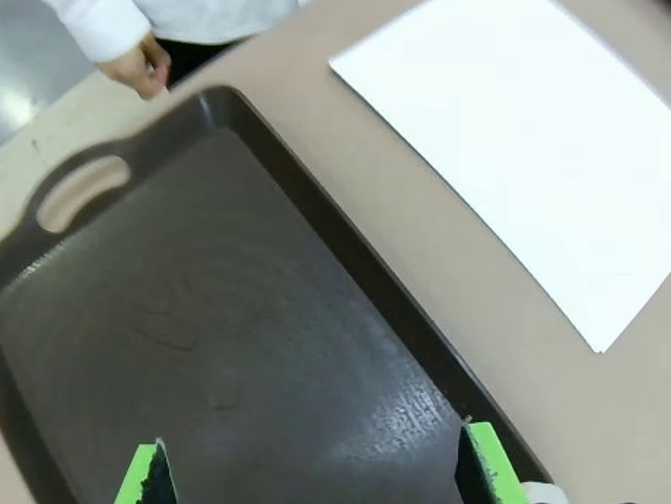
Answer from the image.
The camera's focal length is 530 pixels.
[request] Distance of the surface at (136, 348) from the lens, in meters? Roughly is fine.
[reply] 0.34 m.
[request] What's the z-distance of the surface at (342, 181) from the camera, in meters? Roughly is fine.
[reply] Its depth is about 0.38 m.
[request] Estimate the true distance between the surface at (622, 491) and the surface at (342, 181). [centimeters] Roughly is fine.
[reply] Approximately 30 cm.
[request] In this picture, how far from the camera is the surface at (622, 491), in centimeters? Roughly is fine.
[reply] 30 cm.
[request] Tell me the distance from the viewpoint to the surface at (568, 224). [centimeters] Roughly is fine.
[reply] 36 cm or so.
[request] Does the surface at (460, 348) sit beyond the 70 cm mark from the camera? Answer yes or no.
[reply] No
